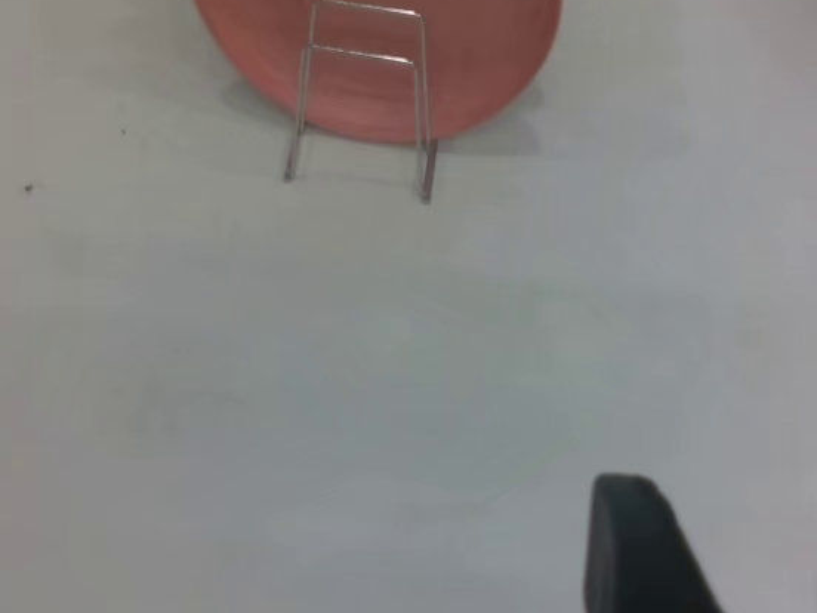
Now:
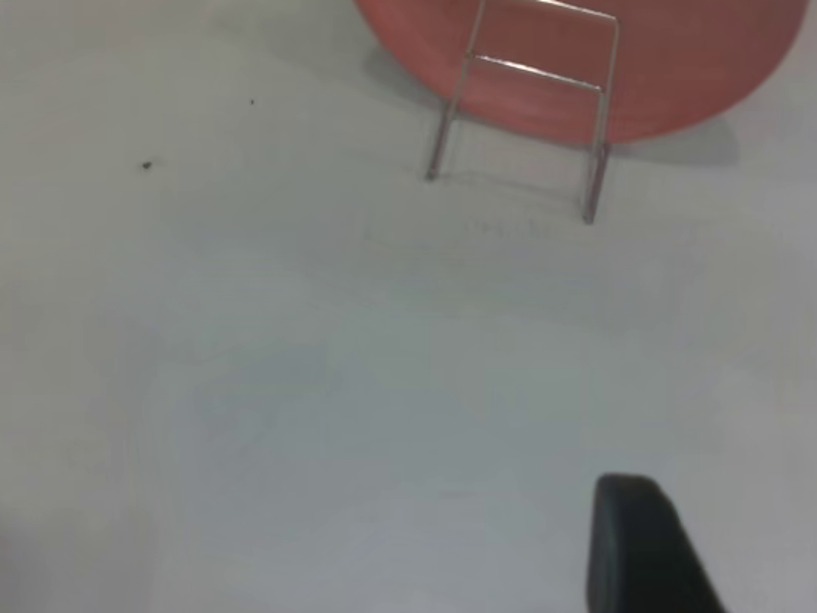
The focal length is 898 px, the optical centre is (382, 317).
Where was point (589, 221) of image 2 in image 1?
[427, 204]
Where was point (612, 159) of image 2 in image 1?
[439, 154]
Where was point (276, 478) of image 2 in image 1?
[168, 435]
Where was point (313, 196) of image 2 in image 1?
[184, 202]
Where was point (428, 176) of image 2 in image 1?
[285, 178]
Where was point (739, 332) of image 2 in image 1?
[559, 276]
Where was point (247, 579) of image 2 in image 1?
[148, 524]
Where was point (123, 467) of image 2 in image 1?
[20, 442]
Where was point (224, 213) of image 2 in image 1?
[103, 222]
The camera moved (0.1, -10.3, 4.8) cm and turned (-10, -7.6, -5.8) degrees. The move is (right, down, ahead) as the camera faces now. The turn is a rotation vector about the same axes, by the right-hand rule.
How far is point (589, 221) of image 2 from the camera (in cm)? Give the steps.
Match in image 1: (427, 204)
Lens distortion: small
Corrected for the turn = (427, 204) rotated by (10, 7.6, 5.8) degrees = (572, 48)
Parallax in y = 48 − 221 = -173 px
Pixels from centre = 48 − 317 = -269 px
Depth = (focal length × move down − pixels from centre × move ahead) / parallax = (898 × (-10.3) − (-269) × 4.8) / (-173) = (-9249.4 − (-1291.2)) / (-173) = -7958.2 / (-173) = 46.0 cm
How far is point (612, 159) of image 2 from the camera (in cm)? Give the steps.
Match in image 1: (439, 154)
Lens distortion: small
Corrected for the turn = (439, 154) rotated by (10, 7.6, 5.8) degrees = (592, -6)
Parallax in y = -6 − 159 = -165 px
Pixels from centre = -6 − 317 = -323 px
Depth = (focal length × move down − pixels from centre × move ahead) / parallax = (898 × (-10.3) − (-323) × 4.8) / (-165) = (-9249.4 − (-1550.4)) / (-165) = -7699 / (-165) = 46.7 cm
